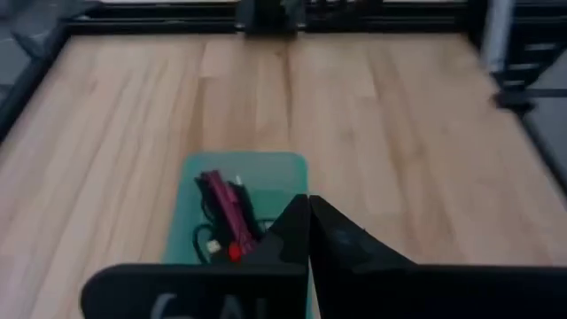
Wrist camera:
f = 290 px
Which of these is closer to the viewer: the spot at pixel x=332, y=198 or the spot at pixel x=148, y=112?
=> The spot at pixel x=332, y=198.
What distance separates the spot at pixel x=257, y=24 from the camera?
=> 515 mm.
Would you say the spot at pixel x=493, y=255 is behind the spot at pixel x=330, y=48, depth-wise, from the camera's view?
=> No.
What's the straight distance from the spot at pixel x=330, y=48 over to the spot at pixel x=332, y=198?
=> 299 mm.
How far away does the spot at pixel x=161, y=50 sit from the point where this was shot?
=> 508 mm.
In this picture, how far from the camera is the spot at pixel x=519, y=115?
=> 423 mm.
